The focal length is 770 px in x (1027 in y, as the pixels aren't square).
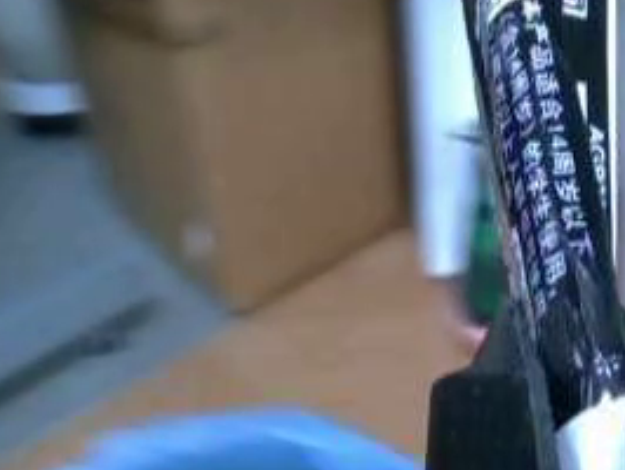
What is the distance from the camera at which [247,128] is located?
3.643 feet

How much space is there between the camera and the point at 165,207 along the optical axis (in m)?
1.22

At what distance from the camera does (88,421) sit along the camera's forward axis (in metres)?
1.04

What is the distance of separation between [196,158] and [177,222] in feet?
0.44

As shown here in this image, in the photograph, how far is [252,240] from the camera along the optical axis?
115.2 centimetres

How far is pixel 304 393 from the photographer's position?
989mm

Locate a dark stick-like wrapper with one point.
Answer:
(536, 15)

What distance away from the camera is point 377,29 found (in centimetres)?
118.8

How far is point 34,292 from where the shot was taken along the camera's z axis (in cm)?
110.2

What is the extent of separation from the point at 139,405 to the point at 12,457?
0.15 meters

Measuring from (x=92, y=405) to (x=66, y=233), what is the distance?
16.49 inches

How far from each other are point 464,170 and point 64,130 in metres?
1.00

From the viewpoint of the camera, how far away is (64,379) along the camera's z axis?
3.685ft

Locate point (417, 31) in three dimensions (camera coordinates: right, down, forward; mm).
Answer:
(145, -206, 1048)

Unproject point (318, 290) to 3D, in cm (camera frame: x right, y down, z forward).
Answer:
(1.3, 6.4, 117.7)
